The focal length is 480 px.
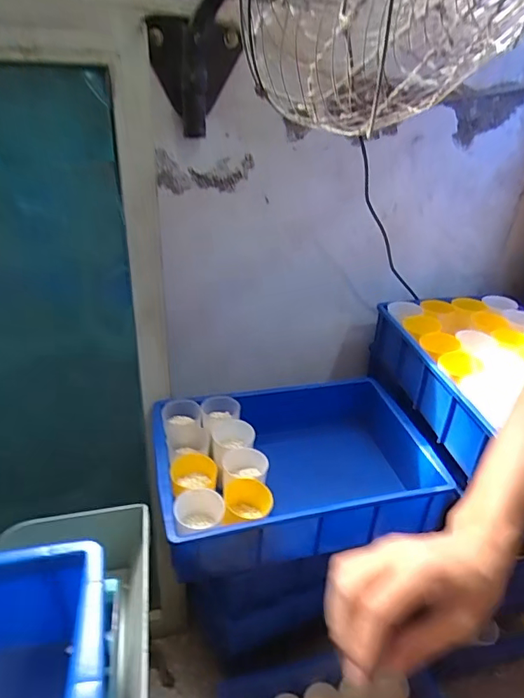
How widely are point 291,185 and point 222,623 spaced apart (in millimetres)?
699

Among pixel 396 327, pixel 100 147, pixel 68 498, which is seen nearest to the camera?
pixel 100 147

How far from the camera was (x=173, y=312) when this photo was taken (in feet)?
2.99

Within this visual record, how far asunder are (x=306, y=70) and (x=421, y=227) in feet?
1.38

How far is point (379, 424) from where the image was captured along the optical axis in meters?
0.79

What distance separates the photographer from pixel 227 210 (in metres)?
0.81

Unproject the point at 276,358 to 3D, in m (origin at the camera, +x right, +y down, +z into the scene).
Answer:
(0.031, 0.019, 1.013)

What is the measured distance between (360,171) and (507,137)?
273 mm

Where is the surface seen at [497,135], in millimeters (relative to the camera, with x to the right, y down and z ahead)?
(418, -379, 856)

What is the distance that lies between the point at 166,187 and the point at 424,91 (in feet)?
1.28

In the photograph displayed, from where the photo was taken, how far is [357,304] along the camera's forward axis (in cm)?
98.6

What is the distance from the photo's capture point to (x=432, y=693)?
2.638ft

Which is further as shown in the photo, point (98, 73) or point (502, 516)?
point (98, 73)

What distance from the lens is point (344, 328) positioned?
100.7 cm

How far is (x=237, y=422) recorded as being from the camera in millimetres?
762

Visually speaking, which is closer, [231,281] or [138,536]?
[138,536]

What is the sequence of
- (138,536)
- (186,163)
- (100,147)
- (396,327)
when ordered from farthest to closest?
1. (396,327)
2. (186,163)
3. (100,147)
4. (138,536)

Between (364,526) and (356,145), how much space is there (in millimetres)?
611

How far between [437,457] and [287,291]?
1.387 ft

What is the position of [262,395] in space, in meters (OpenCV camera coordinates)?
(0.001, 0.078, 0.821)

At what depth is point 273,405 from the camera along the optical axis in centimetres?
80.0

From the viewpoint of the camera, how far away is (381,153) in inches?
31.25

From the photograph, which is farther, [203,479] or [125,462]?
[125,462]
